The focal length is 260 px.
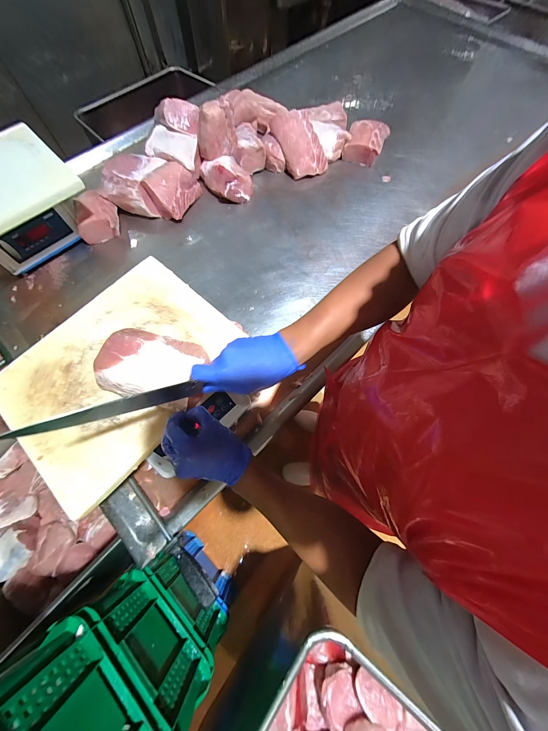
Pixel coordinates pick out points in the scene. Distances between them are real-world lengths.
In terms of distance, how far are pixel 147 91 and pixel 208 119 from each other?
1215 mm

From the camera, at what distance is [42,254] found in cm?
74.8

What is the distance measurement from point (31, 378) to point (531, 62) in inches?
93.36

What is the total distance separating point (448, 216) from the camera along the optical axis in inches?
10.98

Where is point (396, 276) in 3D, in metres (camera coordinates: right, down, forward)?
(0.163, -0.118, 0.346)

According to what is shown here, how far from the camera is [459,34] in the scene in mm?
1380

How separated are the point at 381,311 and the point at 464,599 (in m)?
0.309

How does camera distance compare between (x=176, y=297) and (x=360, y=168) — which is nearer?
(x=176, y=297)

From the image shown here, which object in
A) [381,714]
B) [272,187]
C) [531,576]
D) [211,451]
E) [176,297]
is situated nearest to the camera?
[531,576]

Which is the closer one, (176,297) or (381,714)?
(176,297)

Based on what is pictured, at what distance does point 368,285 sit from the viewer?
0.351m

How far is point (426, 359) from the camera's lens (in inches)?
8.35

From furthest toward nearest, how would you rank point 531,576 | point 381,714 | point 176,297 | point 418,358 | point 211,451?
point 381,714, point 176,297, point 211,451, point 418,358, point 531,576

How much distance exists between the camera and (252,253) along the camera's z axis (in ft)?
2.527

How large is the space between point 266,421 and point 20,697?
1.823ft

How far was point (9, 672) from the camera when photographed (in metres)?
0.416

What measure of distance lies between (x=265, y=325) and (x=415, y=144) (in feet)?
3.170

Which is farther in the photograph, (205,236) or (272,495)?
(205,236)

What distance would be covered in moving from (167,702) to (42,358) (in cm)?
75.6

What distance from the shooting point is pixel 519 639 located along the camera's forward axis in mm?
115

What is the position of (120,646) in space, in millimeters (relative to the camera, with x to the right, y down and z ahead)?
(-328, 600, 559)

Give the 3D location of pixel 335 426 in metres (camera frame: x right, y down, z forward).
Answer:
(0.087, 0.087, 0.370)

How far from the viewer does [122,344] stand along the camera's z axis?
411mm
